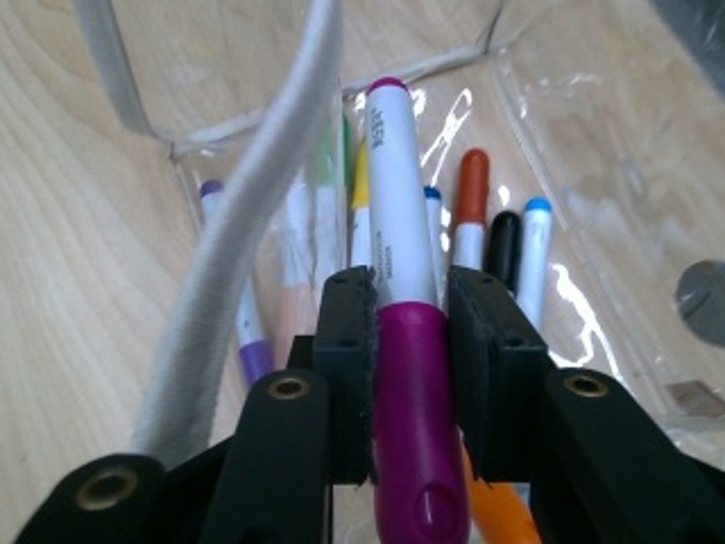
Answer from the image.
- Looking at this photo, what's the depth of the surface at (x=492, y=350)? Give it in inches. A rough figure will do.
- About 3in.
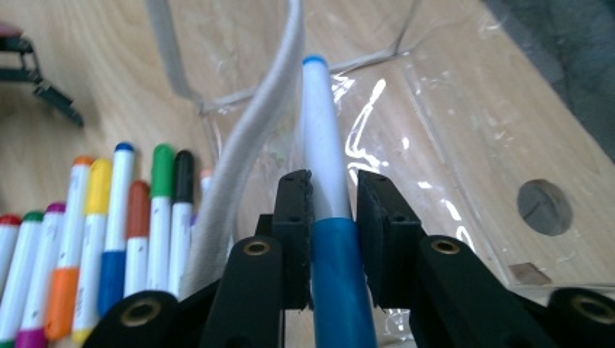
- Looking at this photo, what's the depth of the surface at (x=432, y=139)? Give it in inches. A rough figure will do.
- About 11in.
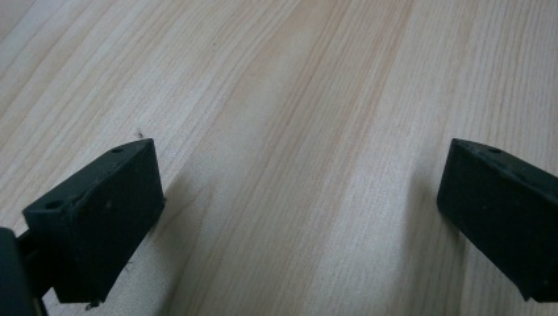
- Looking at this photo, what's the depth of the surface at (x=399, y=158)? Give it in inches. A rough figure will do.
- About 4in.
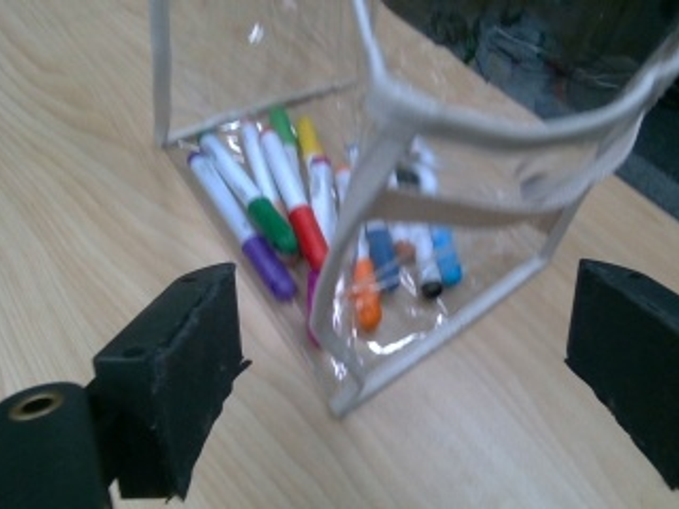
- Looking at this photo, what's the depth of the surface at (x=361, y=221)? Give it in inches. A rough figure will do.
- About 6in.
